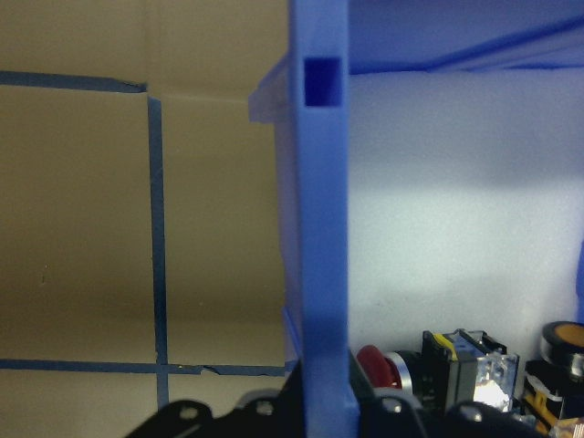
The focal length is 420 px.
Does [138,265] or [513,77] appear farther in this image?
[138,265]

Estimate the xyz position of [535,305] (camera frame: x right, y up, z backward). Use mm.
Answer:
(193, -70, -340)

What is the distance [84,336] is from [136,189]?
0.460 ft

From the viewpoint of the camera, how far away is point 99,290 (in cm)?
35.4

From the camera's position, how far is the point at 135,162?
32.9 cm

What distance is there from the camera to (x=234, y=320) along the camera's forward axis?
1.204ft

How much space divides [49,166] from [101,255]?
0.263 ft

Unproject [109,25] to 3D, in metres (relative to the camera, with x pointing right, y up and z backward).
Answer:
(-0.135, 0.140, -0.304)

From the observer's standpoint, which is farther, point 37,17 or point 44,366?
point 44,366

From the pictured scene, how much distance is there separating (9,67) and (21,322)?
207 millimetres

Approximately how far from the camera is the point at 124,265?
0.350 m

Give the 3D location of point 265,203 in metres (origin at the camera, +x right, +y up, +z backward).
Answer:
(-0.025, 0.012, -0.342)

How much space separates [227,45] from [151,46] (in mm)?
55

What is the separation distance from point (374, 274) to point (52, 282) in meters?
0.264

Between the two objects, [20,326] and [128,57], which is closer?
[128,57]

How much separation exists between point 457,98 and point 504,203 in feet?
0.288

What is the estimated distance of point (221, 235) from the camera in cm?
34.7

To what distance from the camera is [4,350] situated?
1.195 ft

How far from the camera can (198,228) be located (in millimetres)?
345

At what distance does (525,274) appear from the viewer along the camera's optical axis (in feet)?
1.091

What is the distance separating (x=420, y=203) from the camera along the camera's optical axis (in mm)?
309
